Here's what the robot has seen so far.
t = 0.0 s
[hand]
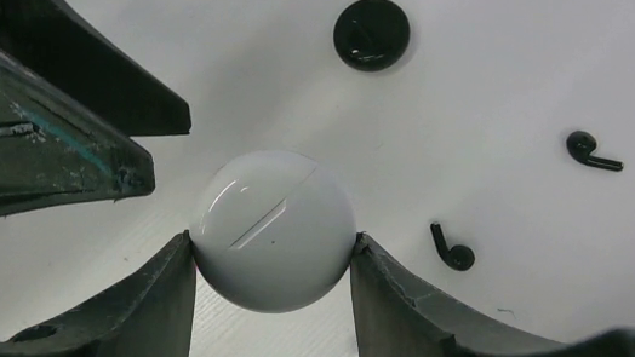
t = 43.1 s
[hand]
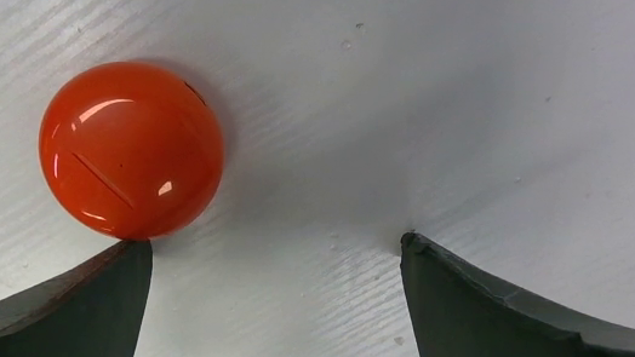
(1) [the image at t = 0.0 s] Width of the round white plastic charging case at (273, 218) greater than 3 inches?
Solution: no
